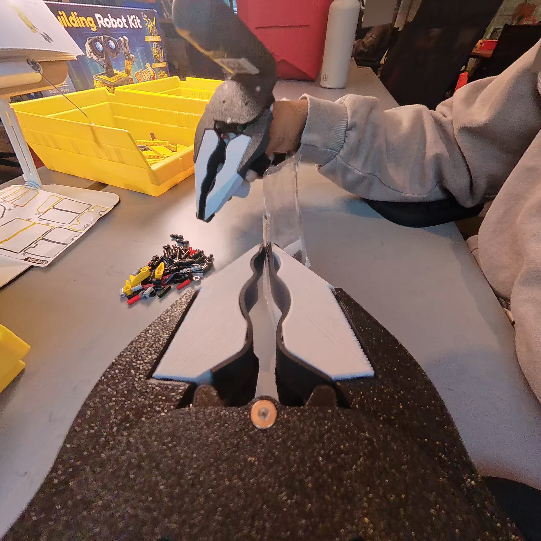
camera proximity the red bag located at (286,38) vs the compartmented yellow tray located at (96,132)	compartmented yellow tray
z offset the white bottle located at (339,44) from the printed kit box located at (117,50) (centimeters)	22.1
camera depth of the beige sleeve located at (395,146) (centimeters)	31.4
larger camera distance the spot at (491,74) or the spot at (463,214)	spot at (491,74)
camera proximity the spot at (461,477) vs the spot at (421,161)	spot at (461,477)
